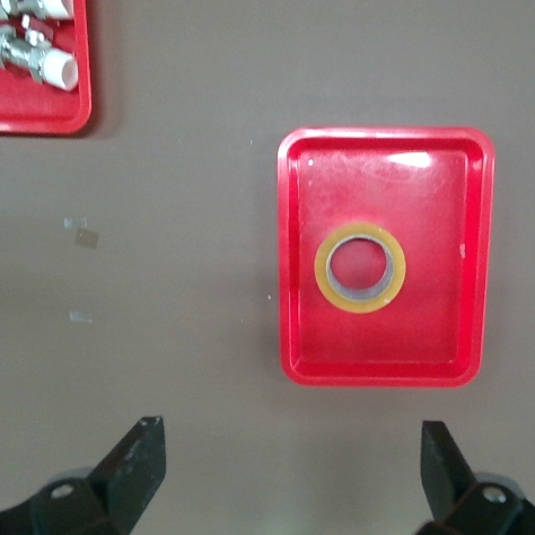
Question: How far should you strafe to line up with the tape at (353, 300)?
A) right: 49 millimeters B) left: 49 millimeters
Answer: A

Question: What depth does the camera see the tape at (353, 300) at?
A) 800 millimeters B) 543 millimeters
Answer: B

